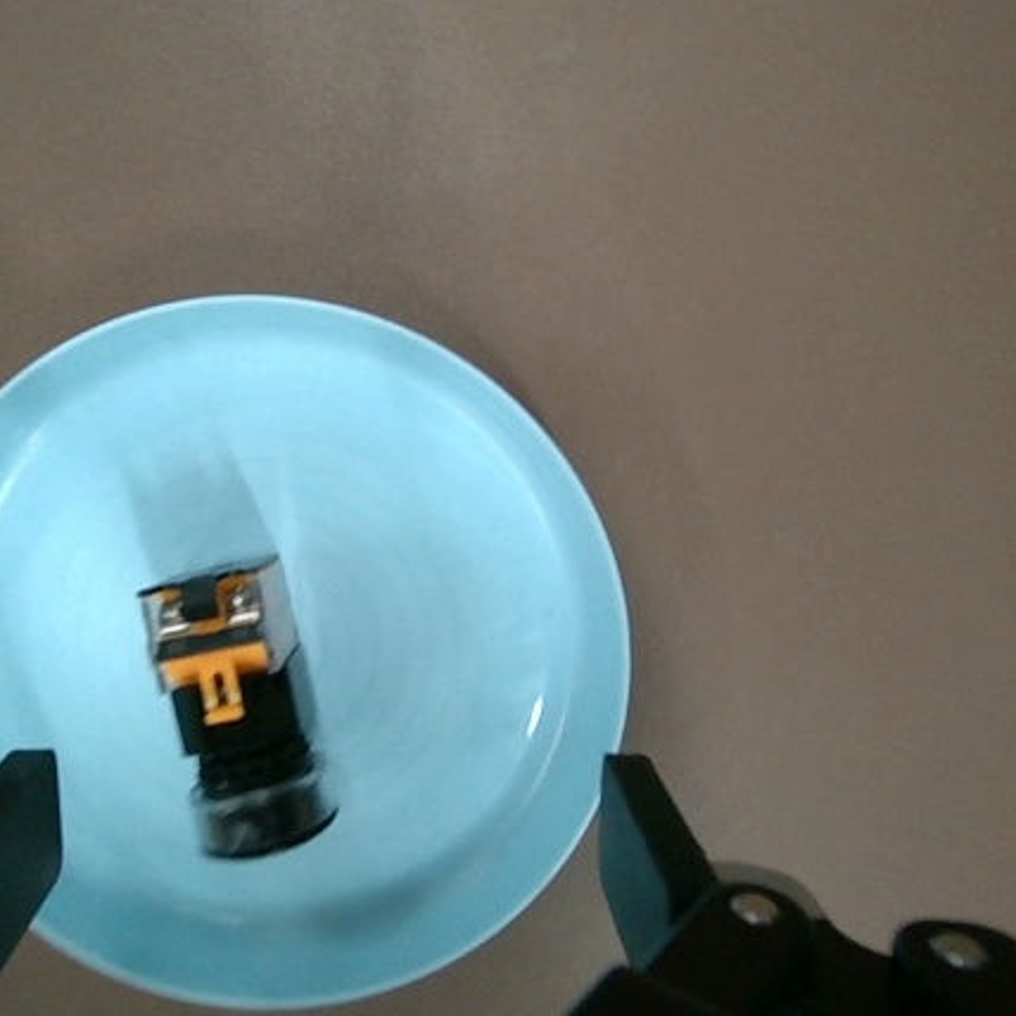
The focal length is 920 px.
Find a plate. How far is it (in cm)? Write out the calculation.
Location: (454, 518)
Opposite edges: (16, 375), (508, 923)
Apparent span = √((508 - 16)² + (923 - 375)²) = 736 px
Physical span ≈ 18.8 cm
Depth = focal length × physical span / apparent span = 920 × 18.8 / 736 = 23.5 cm
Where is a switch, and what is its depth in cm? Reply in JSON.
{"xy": [226, 684], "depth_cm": 21.3}
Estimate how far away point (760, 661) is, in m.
0.25
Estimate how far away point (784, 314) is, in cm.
23.8
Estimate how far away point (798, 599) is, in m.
0.25
